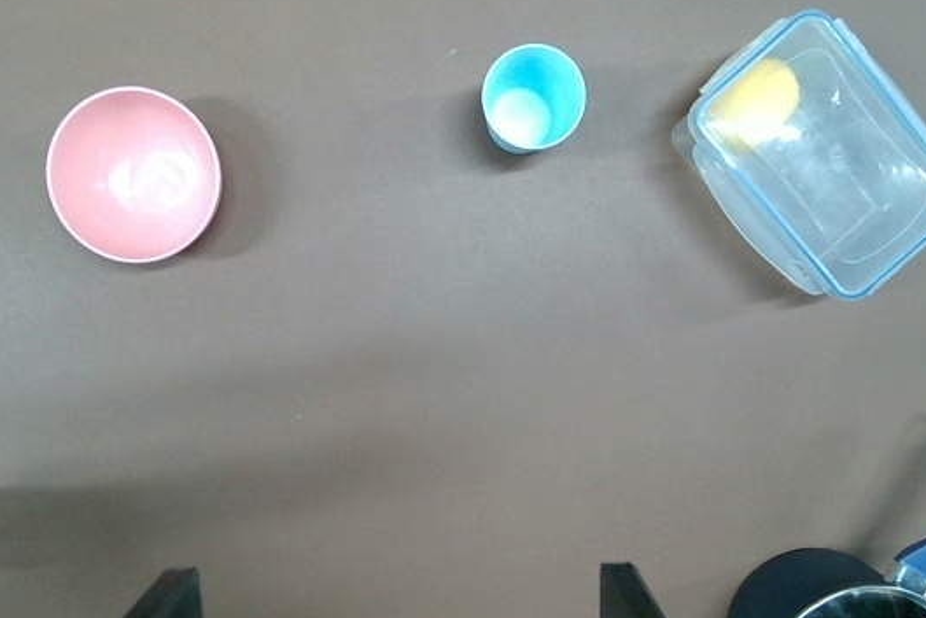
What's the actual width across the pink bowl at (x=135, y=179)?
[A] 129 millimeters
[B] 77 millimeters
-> [A]
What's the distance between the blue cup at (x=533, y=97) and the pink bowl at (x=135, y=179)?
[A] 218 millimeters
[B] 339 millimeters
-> [B]
